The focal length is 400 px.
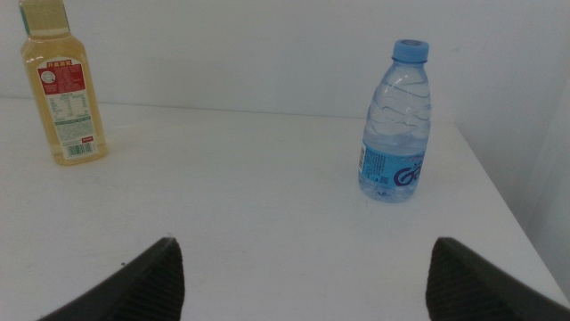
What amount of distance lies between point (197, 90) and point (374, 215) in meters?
0.36

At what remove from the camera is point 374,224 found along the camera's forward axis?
1.324ft

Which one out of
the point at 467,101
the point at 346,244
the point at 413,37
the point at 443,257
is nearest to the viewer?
the point at 443,257

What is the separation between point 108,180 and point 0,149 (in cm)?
16.8

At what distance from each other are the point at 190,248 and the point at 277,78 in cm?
33.1

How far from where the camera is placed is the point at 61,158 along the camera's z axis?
0.47m

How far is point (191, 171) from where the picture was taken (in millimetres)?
475

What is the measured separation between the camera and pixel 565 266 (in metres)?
0.54

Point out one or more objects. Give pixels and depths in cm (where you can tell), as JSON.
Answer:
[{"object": "water bottle", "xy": [394, 125]}, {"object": "yellow bottle", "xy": [65, 89], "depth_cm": 43.4}]

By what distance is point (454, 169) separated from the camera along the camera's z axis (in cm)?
50.5

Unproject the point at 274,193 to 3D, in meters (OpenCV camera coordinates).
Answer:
(-0.011, 0.037, 0.442)

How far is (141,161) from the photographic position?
49.0 centimetres

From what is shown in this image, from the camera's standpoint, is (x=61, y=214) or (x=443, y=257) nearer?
(x=443, y=257)

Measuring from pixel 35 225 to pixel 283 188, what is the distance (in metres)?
0.24

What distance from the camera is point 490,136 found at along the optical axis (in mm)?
635

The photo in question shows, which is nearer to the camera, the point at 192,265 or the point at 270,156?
the point at 192,265

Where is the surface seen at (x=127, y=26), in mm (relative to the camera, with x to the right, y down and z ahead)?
(-227, -192, 586)

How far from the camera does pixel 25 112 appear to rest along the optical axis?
60.2 cm
